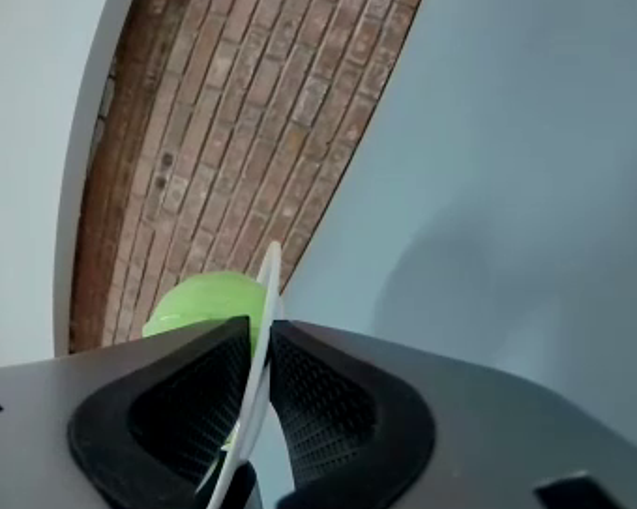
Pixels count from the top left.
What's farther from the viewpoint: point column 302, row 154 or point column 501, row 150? It's point column 302, row 154.
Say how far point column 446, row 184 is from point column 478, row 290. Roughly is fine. My estimate is 117 millimetres.
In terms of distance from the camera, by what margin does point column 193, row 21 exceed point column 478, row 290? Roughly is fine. About 275 millimetres.
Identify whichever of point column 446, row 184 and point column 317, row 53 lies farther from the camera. Point column 317, row 53 is more distant.
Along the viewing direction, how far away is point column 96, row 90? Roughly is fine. The depth is 457 millimetres.
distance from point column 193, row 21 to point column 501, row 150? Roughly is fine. Around 679 millimetres, point to point.
